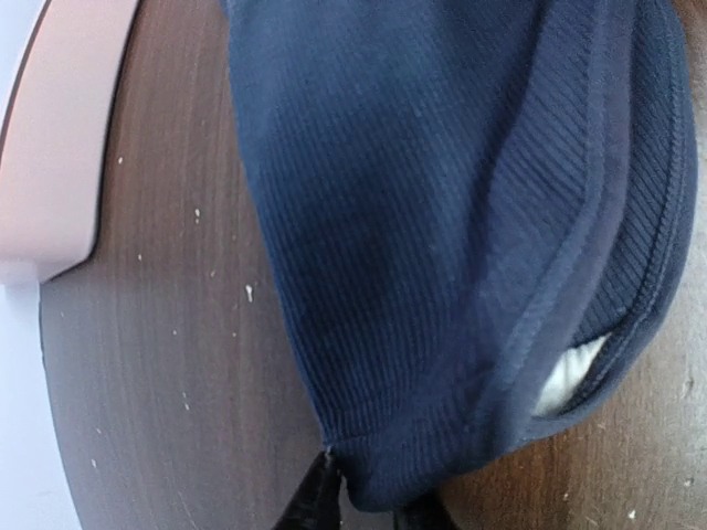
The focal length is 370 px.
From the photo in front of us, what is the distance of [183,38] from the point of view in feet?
0.553

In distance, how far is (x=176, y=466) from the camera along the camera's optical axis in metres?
0.157

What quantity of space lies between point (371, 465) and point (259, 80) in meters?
0.124

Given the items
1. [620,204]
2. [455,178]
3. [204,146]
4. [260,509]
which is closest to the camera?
[620,204]

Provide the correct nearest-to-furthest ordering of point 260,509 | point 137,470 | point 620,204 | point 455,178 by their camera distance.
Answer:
point 620,204, point 455,178, point 260,509, point 137,470

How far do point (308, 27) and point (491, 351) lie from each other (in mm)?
111

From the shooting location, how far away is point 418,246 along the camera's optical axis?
0.087 metres

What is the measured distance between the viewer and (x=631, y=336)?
63 mm

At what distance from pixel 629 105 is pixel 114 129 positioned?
0.287m

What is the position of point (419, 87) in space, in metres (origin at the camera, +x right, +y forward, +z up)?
(0.014, 0.086, 0.048)

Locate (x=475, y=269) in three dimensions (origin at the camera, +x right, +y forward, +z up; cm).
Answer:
(2.4, 7.8, 0.1)

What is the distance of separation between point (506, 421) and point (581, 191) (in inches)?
1.93

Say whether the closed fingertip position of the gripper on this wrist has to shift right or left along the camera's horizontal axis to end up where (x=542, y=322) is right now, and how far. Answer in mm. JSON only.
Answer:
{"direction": "right", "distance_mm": 34}

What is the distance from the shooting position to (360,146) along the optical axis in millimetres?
93

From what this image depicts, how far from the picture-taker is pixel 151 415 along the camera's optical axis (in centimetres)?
16.8

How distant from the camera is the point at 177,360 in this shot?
0.499 ft

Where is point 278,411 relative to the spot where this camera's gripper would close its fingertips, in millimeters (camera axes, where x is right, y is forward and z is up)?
(-30, 26, 7)

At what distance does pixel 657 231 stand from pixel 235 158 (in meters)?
0.137

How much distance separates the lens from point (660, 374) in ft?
0.208

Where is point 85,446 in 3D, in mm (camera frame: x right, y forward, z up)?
(-251, 247, -154)

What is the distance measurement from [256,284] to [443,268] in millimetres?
69

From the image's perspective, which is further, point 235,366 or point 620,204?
point 235,366

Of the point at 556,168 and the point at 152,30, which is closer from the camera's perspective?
the point at 556,168

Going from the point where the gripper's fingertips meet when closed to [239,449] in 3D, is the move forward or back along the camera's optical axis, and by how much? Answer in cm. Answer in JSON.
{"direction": "forward", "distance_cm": 3.7}

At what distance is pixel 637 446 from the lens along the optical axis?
0.212ft

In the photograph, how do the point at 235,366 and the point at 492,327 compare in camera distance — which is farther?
the point at 235,366

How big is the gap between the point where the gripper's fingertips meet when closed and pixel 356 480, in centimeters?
0.8
